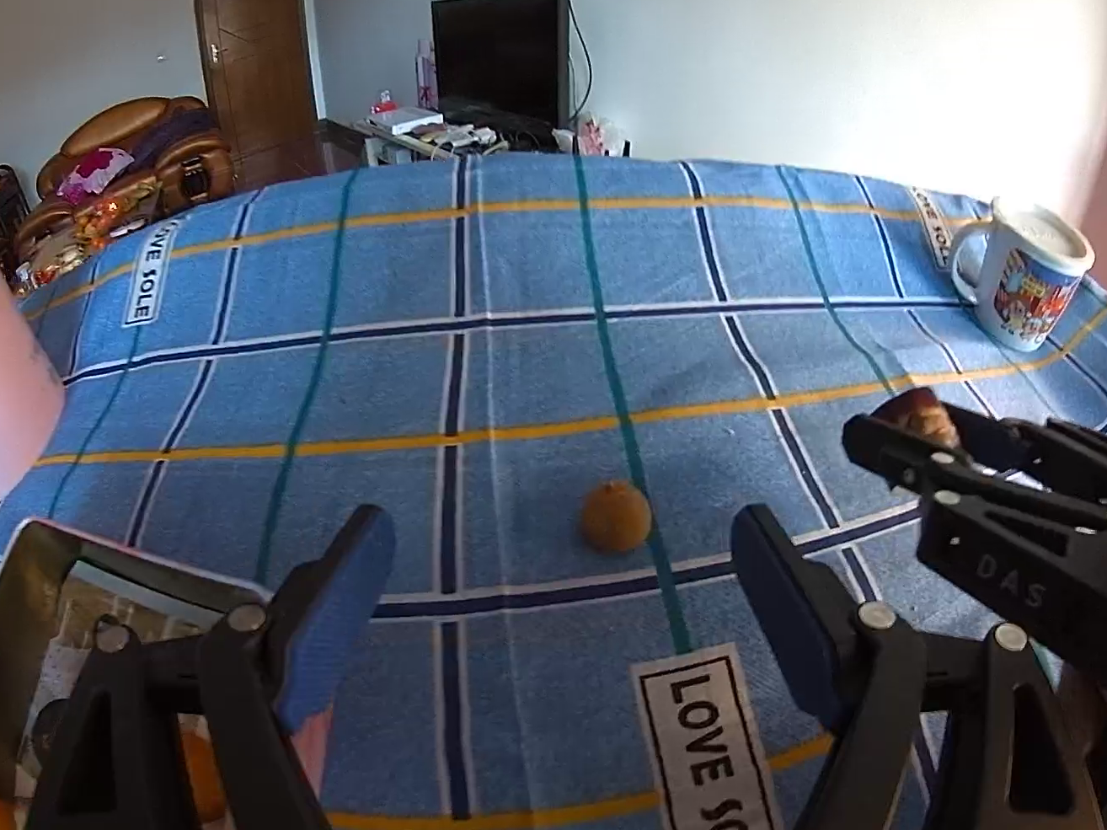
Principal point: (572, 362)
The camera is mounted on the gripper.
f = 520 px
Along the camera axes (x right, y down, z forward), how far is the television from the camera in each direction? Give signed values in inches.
(-7.5, -41.5, 55.7)
